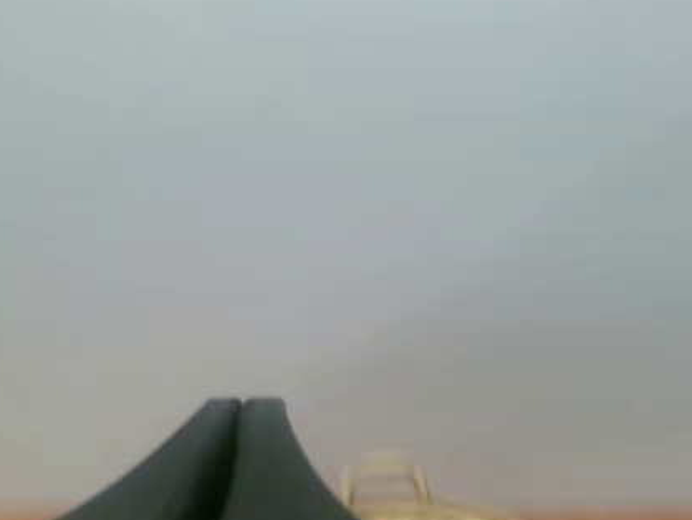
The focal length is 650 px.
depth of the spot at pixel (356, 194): 18.2 inches
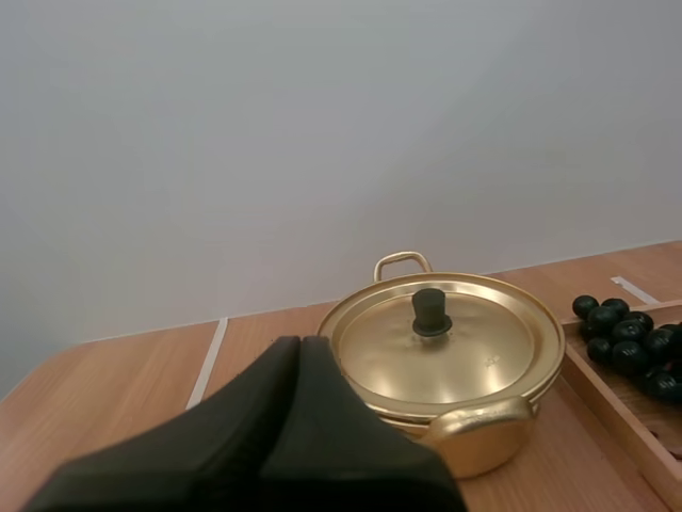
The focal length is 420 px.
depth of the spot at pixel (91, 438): 13.9 inches
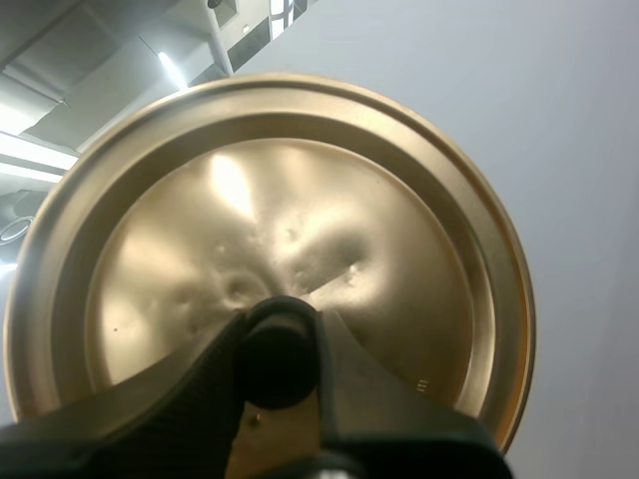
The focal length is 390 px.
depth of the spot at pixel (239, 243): 6.0 inches
